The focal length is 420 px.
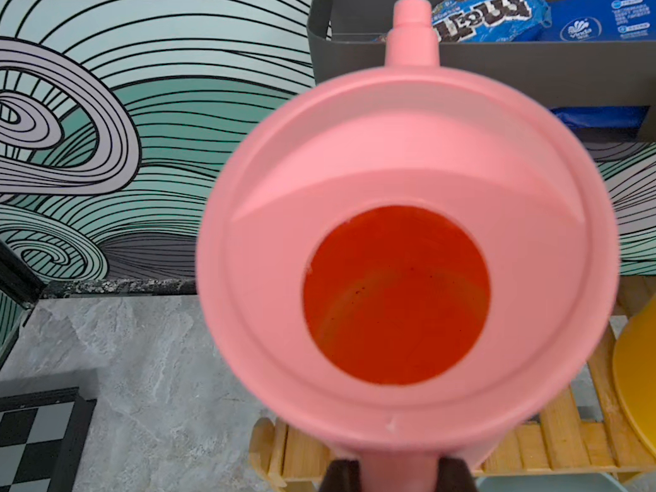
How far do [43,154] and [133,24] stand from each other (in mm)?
198

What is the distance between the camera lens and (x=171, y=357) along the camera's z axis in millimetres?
569

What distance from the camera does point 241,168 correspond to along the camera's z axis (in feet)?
0.339

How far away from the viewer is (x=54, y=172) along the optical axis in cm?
53.6

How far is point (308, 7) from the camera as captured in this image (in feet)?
1.224

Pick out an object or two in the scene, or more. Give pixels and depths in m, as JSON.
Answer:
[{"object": "pink can", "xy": [404, 169], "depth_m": 0.102}]

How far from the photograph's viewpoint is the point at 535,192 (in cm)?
8.9

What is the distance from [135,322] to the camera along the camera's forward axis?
1.991 feet

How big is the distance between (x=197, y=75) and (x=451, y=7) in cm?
25.8

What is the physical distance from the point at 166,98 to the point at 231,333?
419 millimetres

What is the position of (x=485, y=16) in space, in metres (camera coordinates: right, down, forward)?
(0.101, -0.137, 0.255)

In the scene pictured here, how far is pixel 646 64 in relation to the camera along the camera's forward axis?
0.198m

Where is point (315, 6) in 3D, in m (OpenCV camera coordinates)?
(-0.006, -0.133, 0.255)

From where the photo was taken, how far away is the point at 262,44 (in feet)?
1.317

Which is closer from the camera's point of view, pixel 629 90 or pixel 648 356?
pixel 648 356

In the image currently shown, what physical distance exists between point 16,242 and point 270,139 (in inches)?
25.79

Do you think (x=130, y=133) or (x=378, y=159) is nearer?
(x=378, y=159)

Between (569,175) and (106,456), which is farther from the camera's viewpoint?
(106,456)
